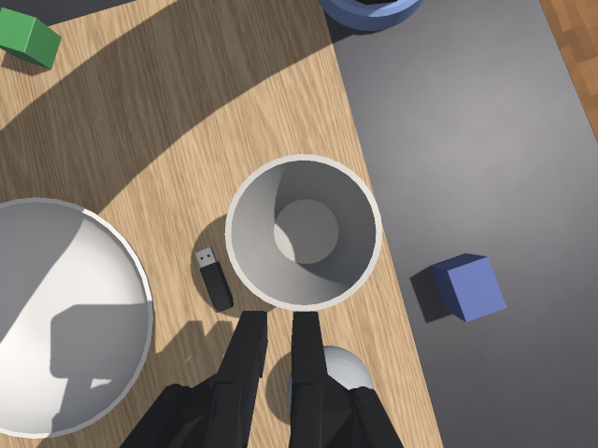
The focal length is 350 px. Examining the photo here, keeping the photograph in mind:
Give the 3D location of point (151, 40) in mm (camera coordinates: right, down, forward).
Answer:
(-111, -139, 266)

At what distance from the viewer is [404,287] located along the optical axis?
0.256 m

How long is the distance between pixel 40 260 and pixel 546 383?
379 millimetres

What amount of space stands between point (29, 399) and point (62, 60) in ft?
0.815

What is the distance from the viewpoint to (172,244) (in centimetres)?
26.3

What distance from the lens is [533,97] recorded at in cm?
25.4

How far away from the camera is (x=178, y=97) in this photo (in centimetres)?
26.4

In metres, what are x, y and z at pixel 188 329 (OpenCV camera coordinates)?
(-0.082, 0.078, 0.261)

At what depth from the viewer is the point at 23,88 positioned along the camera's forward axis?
0.882ft

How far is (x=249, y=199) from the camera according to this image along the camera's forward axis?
0.184 metres

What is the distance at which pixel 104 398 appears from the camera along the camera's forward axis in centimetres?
23.7

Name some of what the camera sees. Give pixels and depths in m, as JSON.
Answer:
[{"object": "block", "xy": [468, 287], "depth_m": 0.222}, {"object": "bowl", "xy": [67, 317], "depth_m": 0.261}, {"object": "USB stick", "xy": [214, 280], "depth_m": 0.253}, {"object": "cup", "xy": [304, 232], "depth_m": 0.255}]

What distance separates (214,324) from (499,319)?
0.207 metres

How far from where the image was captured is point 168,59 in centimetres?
26.5

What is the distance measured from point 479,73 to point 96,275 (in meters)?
0.318
